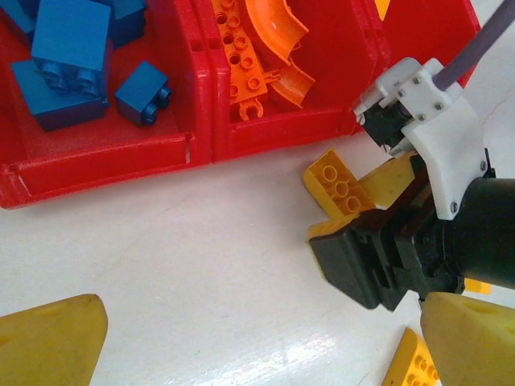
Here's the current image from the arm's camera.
Hey, is the orange curved lego at pixel column 294, row 84 within 300 millimeters of your fingertips right now? Answer yes or no. Answer: Yes
Is moving up or moving down in the wrist cam view what aims the gripper at the block at pixel column 146, row 92? Answer: Up
Tell me the sideways offset of the block at pixel column 146, row 92 relative to the end effector. Answer: 73 millimeters to the left
The block at pixel column 146, row 92 is how far from the camera? Answer: Approximately 198 millimeters
